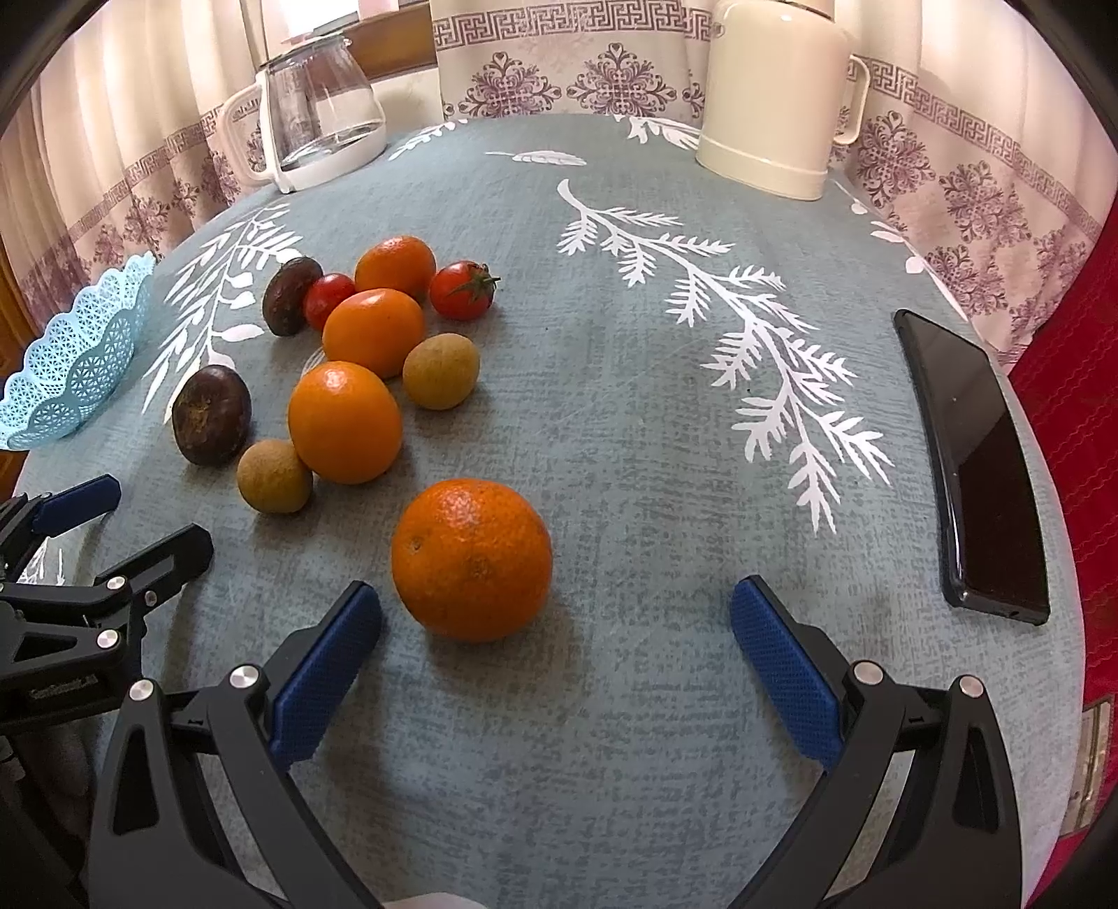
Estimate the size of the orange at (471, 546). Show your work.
Actual span: about 3.7 cm
Opposite edges: (471, 479), (471, 641)
Span in the image = 641 - 479 = 162 px
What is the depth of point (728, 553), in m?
0.114
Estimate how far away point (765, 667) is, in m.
0.083
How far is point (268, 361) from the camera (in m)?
0.178
